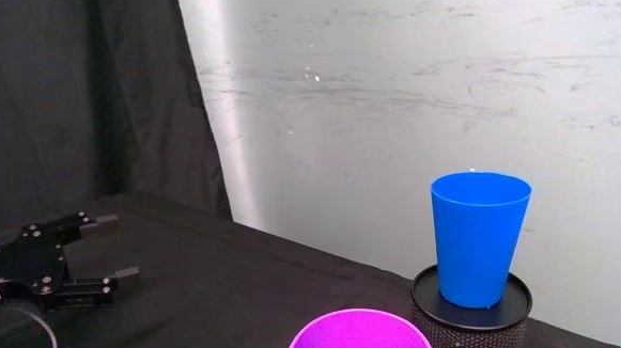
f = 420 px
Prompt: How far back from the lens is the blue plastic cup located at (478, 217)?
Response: 253 millimeters

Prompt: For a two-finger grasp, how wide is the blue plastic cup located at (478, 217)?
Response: 50 millimeters

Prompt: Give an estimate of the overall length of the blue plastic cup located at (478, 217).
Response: 96 millimeters

